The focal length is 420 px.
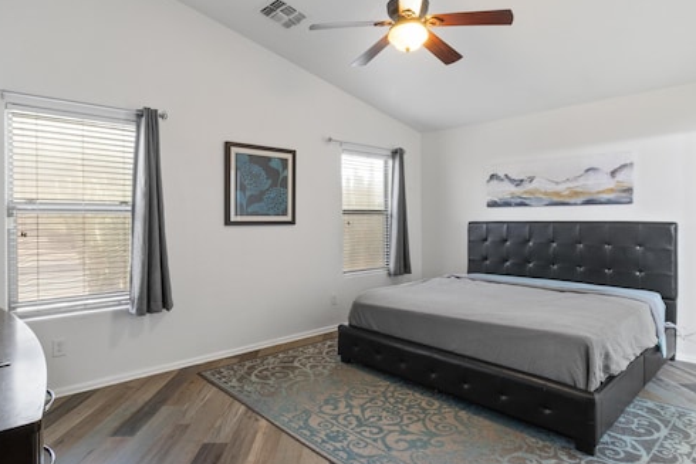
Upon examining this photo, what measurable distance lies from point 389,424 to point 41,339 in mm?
2461

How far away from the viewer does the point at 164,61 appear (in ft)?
11.3

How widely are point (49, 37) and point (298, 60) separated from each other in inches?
82.6

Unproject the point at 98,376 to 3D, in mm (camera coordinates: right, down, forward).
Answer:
(-1889, 1093, 3189)

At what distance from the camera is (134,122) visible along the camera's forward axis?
10.9ft

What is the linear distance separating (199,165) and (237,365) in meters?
1.78

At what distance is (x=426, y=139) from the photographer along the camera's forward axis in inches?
220

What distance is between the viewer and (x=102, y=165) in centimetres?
324

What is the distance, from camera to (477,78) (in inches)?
157

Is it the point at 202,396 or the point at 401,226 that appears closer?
the point at 202,396

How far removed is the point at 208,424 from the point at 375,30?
10.5 ft

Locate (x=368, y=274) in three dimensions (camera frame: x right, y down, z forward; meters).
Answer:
(0.25, 0.51, 5.10)

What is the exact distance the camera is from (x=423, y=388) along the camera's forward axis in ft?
10.3

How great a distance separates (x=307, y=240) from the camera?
14.7 ft

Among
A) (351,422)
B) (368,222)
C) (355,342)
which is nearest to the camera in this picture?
(351,422)

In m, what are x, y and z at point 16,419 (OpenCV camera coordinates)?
(-0.73, 0.41, 0.93)

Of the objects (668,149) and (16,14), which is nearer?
(16,14)

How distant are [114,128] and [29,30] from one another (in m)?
0.81

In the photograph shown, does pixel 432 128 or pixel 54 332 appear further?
pixel 432 128

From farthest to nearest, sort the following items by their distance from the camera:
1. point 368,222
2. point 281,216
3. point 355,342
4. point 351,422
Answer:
point 368,222 > point 281,216 > point 355,342 > point 351,422

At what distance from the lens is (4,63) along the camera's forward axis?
2761mm

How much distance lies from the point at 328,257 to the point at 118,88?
2575 mm

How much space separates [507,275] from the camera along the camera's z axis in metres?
4.64
